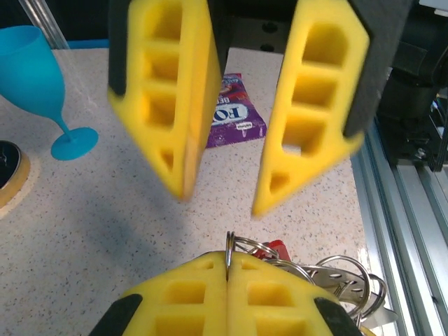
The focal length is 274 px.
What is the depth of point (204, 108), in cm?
9.1
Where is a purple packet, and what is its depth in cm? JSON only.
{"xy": [235, 115], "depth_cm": 40.3}
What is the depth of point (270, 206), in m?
0.08
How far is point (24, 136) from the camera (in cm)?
46.2
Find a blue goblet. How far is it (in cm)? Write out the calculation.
Position in the image: (35, 77)
Edge pixels: (16, 105), (63, 80)
Apparent span = sqrt((63 - 16)**2 + (105 - 80)**2) = 53 px
True span ~ 6.5 cm
Distance = focal length * true span / apparent span = 274 * 6.5 / 53 = 33.6 cm
